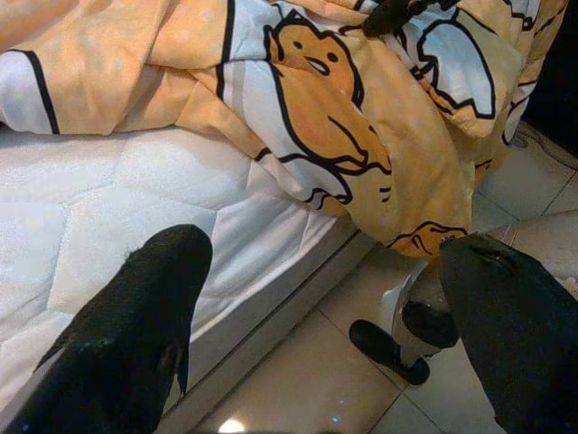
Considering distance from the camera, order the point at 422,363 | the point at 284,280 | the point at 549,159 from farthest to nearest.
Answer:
the point at 549,159, the point at 422,363, the point at 284,280

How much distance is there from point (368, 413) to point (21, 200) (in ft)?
2.434

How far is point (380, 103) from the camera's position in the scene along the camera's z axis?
37.9 centimetres

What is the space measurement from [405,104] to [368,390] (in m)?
0.637

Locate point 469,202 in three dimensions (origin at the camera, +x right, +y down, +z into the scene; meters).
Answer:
(0.262, -0.022, 0.545)

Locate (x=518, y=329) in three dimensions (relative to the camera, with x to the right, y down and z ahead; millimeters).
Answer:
(43, 21, 70)

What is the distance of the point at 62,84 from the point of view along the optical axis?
0.277m

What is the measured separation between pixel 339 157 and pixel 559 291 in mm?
281

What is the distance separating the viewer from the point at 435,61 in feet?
1.243

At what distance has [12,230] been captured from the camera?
0.288 metres

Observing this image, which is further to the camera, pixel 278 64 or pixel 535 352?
pixel 278 64

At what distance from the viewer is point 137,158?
0.316 metres

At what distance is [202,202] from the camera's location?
32.6 centimetres

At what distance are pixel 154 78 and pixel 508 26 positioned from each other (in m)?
0.466

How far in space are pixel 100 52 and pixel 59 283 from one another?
0.601 ft

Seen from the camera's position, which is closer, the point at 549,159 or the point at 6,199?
the point at 6,199

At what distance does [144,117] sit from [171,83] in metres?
0.038

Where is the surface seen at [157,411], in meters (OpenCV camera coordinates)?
(-0.026, 0.038, 0.071)

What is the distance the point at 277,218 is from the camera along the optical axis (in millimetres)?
376

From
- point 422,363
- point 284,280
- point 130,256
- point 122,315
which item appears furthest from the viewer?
point 422,363

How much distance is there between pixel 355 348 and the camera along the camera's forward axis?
0.826 m

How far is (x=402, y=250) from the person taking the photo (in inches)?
22.79
